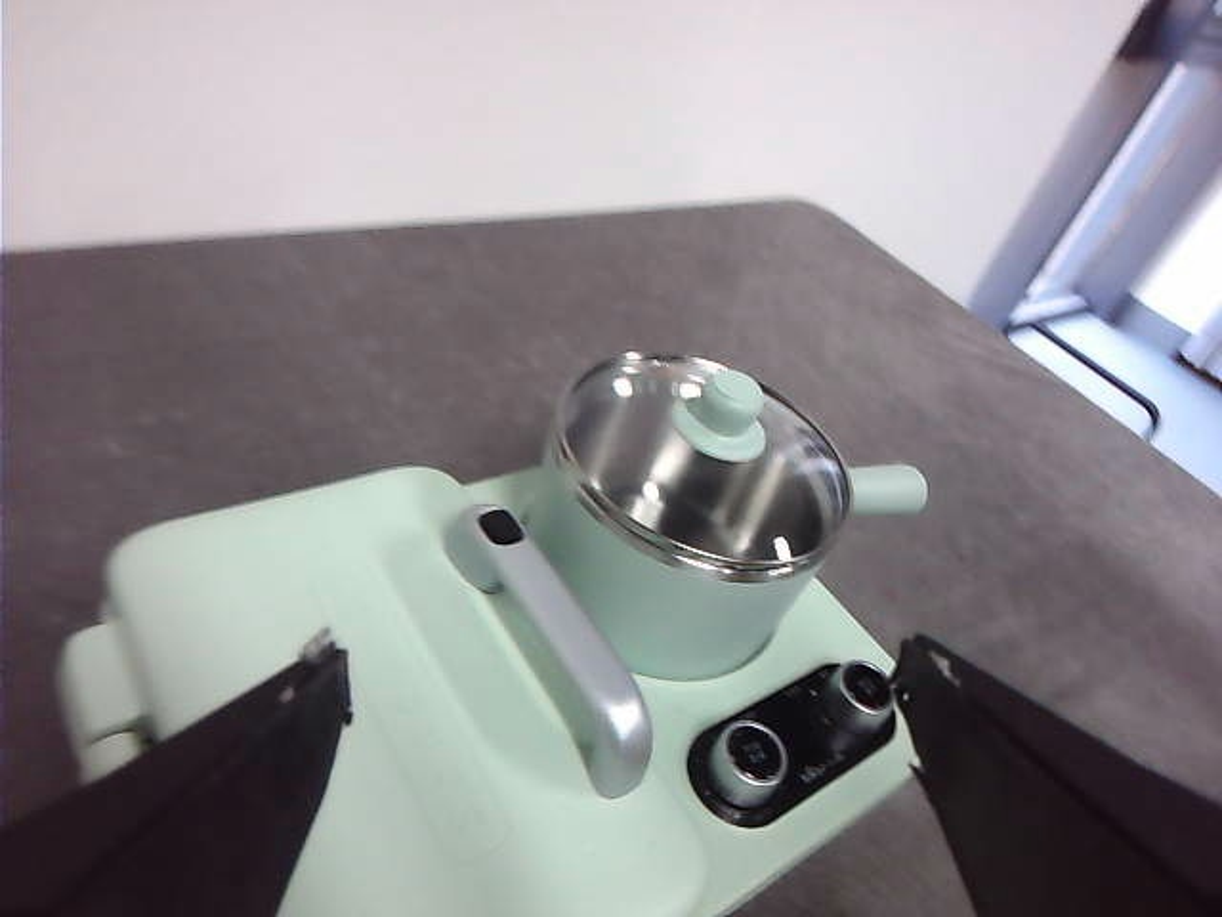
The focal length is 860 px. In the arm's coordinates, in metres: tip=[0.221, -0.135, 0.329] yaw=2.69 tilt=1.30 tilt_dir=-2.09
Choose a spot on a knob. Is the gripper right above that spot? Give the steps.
Knob: pixel (749, 763)
Where the gripper would land: below the picture
Gap right in the picture ~ 0.109 m
Gap up in the picture ~ 0.152 m
Picture right, in the arm's axes = (cos(yaw), sin(yaw)) = (cos(2.69), sin(2.69)) = (-0.900, 0.436)
Picture up, in the arm's axes = (-sin(yaw), cos(yaw)) = (-0.436, -0.900)
Move = gap right * picture right + gap up * picture up = 0.109 * (-0.900, 0.436) + 0.152 * (-0.436, -0.900) = (-0.164, -0.089) m
Target = tip + move = (0.221, -0.135) + (-0.164, -0.089) = (0.057, -0.224) m
Length of the move = sqrt((-0.164)**2 + (-0.089)**2) = 0.187 m
Lined up (within 0.02 m)? 0.187 >= 0.02, so no
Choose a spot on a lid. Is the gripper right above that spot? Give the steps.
Lid: pixel (694, 459)
Where the gripper would land: below the picture
Gap right in the picture ~ 0.066 m
Gap up in the picture ~ 0.252 m
Picture right, in the arm's axes = (cos(yaw), sin(yaw)) = (cos(2.69), sin(2.69)) = (-0.900, 0.436)
Picture up, in the arm's axes = (-sin(yaw), cos(yaw)) = (-0.436, -0.900)
Move = gap right * picture right + gap up * picture up = 0.066 * (-0.900, 0.436) + 0.252 * (-0.436, -0.900) = (-0.169, -0.198) m
Target = tip + move = (0.221, -0.135) + (-0.169, -0.198) = (0.052, -0.333) m
Length of the move = sqrt((-0.169)**2 + (-0.198)**2) = 0.260 m
Lined up (within 0.02 m)? 0.260 >= 0.02, so no
